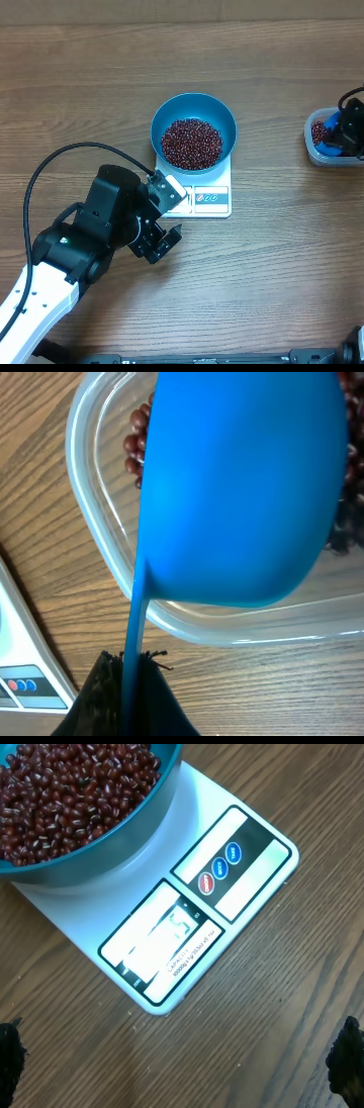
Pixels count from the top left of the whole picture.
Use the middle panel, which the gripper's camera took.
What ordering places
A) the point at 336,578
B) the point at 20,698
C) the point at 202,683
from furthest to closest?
the point at 20,698, the point at 202,683, the point at 336,578

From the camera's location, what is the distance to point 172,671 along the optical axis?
243 mm

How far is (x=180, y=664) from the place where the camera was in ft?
0.780

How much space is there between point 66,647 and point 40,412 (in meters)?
0.190

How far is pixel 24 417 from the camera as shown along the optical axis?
0.203 metres

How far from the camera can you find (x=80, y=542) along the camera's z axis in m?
0.227

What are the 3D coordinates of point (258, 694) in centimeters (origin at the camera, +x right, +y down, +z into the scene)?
(4.9, 9.2, 22.5)

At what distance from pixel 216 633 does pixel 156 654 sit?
0.407ft

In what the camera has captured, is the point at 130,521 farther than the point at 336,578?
No

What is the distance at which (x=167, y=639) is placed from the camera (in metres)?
0.234

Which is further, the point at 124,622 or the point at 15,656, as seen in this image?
the point at 15,656

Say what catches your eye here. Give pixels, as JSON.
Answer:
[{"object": "clear tub", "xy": [239, 629]}, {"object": "scoop", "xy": [244, 483]}]

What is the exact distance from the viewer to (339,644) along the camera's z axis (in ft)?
0.637

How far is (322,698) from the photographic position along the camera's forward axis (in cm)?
21.0

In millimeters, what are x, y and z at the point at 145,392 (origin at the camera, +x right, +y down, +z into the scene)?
(-13, -58, 116)

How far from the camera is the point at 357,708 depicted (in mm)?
206

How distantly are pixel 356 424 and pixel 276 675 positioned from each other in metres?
0.151

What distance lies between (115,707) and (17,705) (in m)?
0.318
